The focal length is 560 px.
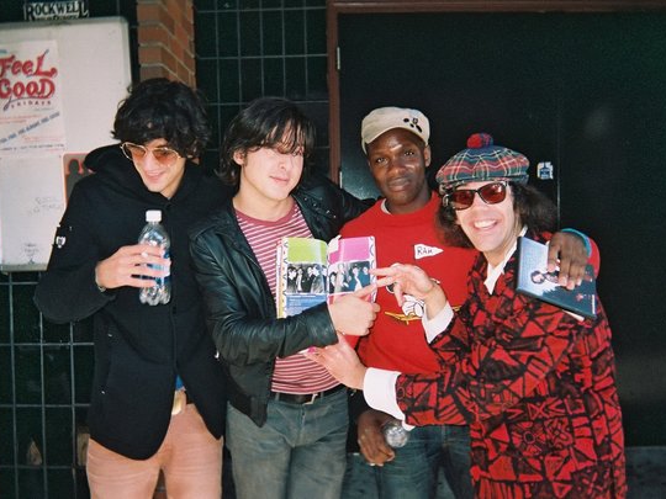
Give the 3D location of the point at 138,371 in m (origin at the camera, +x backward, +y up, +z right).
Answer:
(-2.09, -0.45, -0.72)

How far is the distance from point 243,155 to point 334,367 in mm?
850

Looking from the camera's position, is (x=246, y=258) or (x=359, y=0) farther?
(x=359, y=0)

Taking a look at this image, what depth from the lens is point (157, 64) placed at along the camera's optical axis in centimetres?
322

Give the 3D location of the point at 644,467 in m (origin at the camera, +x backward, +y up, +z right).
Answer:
(-3.89, -1.52, 2.17)

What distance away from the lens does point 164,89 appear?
83.8 inches

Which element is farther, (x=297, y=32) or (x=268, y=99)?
(x=297, y=32)

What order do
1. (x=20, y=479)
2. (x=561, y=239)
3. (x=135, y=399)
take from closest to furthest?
(x=561, y=239), (x=135, y=399), (x=20, y=479)

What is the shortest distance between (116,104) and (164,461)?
2.17 meters

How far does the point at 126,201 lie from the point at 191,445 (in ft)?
3.18

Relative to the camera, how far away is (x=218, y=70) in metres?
3.76

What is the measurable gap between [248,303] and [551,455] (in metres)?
1.10

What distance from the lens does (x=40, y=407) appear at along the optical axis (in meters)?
3.56

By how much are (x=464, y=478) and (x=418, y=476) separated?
0.18m

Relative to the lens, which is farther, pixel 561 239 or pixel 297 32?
pixel 297 32

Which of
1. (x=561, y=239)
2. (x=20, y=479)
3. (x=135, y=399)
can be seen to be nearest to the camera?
(x=561, y=239)

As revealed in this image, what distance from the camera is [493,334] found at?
175 centimetres

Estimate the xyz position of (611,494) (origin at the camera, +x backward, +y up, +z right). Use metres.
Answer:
(-1.66, -0.73, 0.83)

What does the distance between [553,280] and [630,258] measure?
273 centimetres

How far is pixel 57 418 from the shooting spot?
11.7 ft

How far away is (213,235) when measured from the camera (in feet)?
6.68

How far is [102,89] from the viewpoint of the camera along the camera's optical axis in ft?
11.0

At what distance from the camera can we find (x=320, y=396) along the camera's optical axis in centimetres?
215
